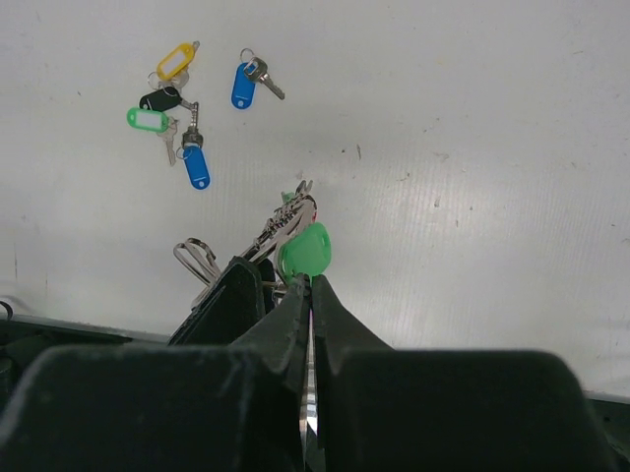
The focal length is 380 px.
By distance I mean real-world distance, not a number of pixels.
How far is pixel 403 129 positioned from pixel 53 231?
423 mm

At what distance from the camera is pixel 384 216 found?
0.411 m

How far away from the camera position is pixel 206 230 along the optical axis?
434 millimetres

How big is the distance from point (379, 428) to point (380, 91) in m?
0.404

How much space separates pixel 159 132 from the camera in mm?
423

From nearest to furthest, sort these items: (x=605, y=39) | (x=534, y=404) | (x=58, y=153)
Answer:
1. (x=534, y=404)
2. (x=605, y=39)
3. (x=58, y=153)

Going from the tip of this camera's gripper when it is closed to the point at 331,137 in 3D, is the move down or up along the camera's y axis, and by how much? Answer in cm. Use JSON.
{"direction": "up", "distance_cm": 12.5}

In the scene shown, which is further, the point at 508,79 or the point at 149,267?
the point at 149,267

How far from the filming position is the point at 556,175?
38.6cm

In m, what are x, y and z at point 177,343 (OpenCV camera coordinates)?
(-0.059, 0.045, 0.162)

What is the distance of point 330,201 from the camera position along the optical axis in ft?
1.360

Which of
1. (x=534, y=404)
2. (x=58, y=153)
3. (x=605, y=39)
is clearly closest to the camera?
(x=534, y=404)

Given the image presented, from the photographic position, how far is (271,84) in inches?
15.84

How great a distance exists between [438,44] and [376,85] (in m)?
0.072

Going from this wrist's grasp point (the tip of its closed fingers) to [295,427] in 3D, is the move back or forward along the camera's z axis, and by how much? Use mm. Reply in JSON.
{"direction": "back", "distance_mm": 89}

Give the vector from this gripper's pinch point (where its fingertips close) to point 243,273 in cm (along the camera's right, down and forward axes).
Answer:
(-2.8, -0.3, 0.7)

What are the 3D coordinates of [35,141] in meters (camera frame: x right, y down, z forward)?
(-0.327, -0.114, 0.442)

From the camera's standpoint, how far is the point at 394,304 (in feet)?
1.388

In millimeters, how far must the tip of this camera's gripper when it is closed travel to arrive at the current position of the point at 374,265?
278

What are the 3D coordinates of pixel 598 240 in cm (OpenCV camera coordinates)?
(29.0, 0.2, 39.1)

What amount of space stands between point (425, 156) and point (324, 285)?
0.307 m

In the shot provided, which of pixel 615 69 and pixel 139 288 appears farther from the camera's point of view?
pixel 139 288

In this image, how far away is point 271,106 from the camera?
0.408 m

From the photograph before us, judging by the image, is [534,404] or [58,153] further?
[58,153]

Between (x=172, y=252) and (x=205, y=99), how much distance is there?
17.5 cm

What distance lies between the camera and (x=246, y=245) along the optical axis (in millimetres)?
432

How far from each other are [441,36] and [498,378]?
16.60 inches
